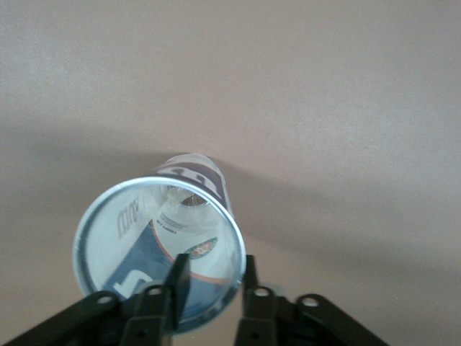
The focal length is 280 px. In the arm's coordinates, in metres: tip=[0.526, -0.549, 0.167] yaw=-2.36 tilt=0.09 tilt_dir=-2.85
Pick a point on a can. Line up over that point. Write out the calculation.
Can: pixel (162, 246)
Where the gripper would land: (215, 281)
Error right in the image ≈ -0.039 m
Error up in the image ≈ 0.005 m
Image right, in the arm's axes = (cos(yaw), sin(yaw)) = (cos(-2.36), sin(-2.36)) = (-0.710, -0.704)
Image up, in the arm's axes = (-sin(yaw), cos(yaw)) = (0.704, -0.710)
Move = error right * image right + error up * image up = -0.039 * (-0.710, -0.704) + 0.005 * (0.704, -0.710) = (0.031, 0.024) m
Goal = tip + move = (0.526, -0.549) + (0.031, 0.024) = (0.557, -0.525) m
Length of the move = sqrt(0.031^2 + 0.024^2) = 0.039 m
Lined up before the move (within 0.02 m)? 0.039 >= 0.02, so no
